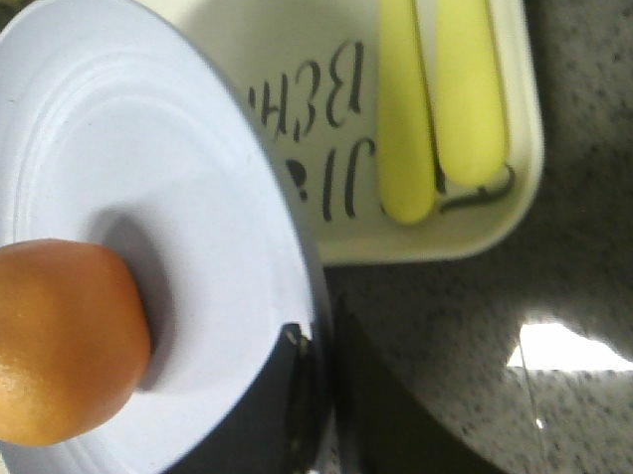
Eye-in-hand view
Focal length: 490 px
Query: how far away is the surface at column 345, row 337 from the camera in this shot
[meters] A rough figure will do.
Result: 0.10
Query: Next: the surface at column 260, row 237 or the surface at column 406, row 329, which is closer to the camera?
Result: surface at column 260, row 237
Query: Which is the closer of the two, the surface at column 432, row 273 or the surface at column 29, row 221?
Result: surface at column 432, row 273
